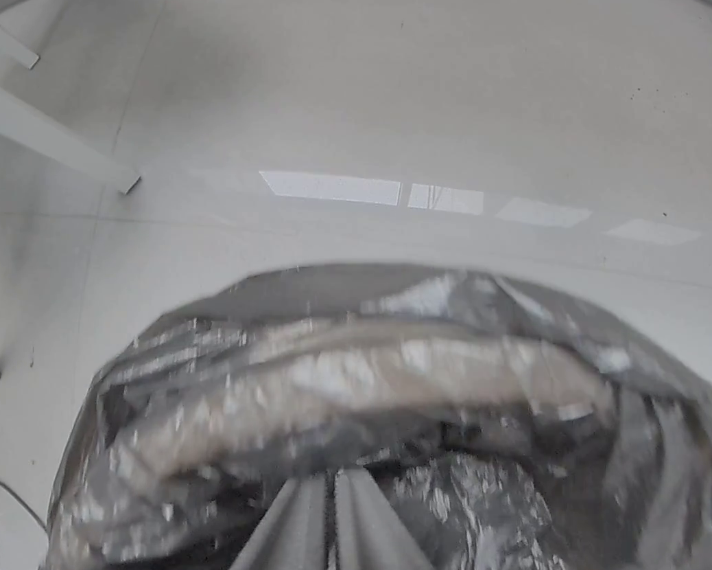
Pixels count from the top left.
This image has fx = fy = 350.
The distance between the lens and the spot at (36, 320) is 331mm.
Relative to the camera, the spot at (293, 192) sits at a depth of 325mm.
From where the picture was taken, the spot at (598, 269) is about 301mm away.
